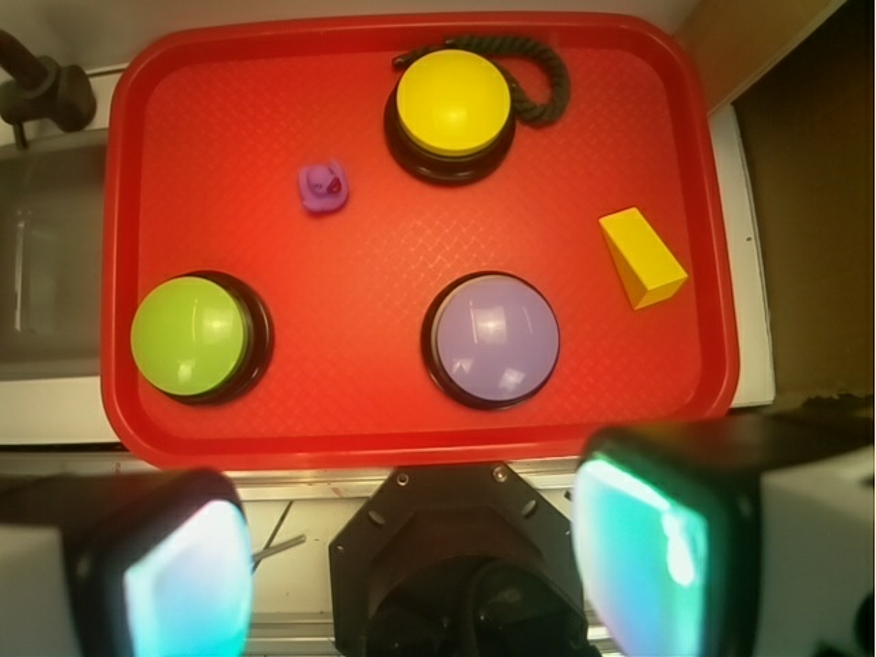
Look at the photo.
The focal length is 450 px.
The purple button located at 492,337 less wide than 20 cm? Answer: Yes.
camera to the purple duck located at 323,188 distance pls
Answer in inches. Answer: 11.6 in.
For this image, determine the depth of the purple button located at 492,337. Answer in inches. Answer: 10.7 in.
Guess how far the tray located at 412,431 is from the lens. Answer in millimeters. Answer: 294 mm.
